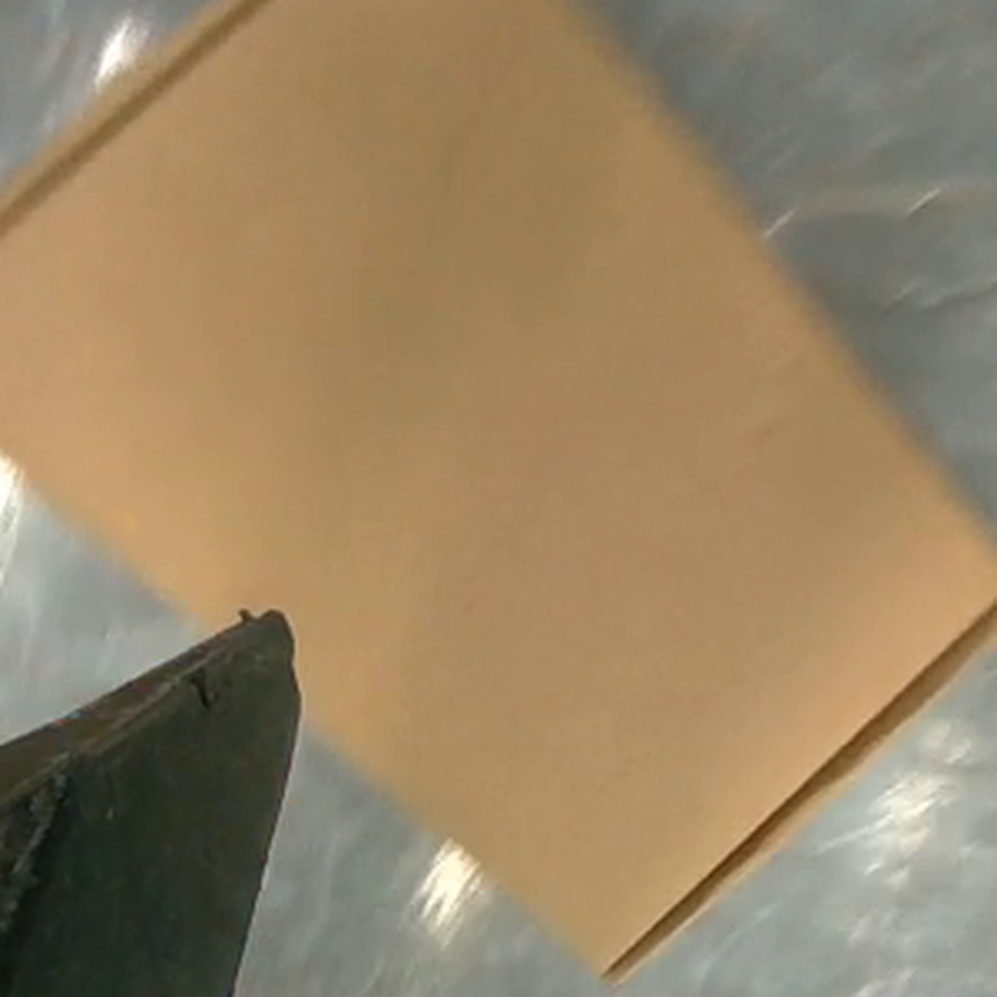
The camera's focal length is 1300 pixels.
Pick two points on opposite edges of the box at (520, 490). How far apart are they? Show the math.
Physical size ≈ 19.9 cm
Edge pixels: (140, 69), (806, 807)
Apparent size = sqrt((806 - 140)^2 + (807 - 69)^2) = 994 px
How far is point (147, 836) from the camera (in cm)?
10.7
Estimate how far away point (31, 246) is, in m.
0.216
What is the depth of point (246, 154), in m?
0.222
